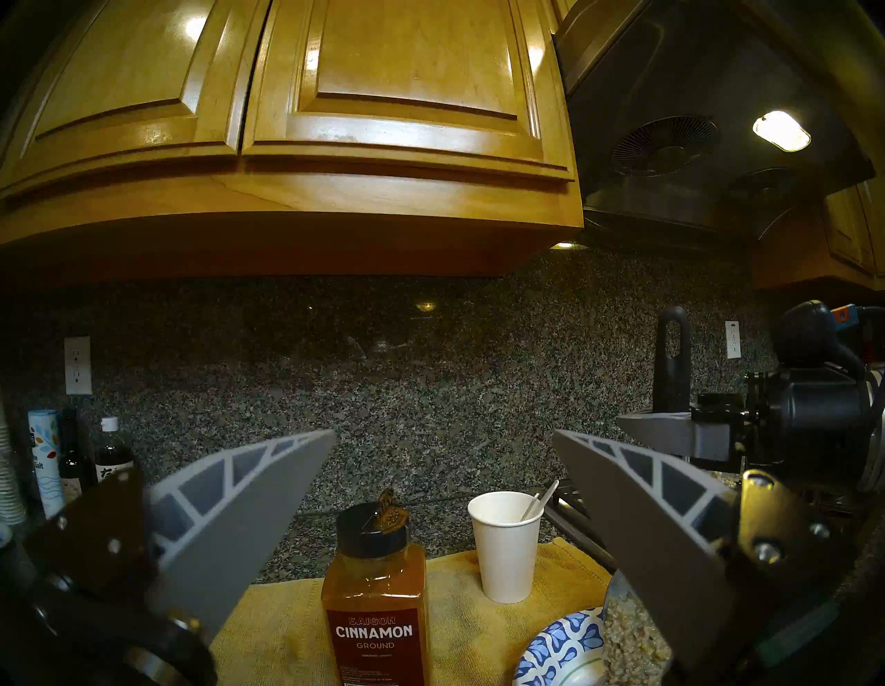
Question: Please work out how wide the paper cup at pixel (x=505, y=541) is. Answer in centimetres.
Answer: I'd put it at 6.8cm.

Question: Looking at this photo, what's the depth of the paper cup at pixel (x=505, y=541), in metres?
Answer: About 0.342m.

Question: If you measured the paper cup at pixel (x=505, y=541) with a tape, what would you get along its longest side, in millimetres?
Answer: Estimated 126mm.

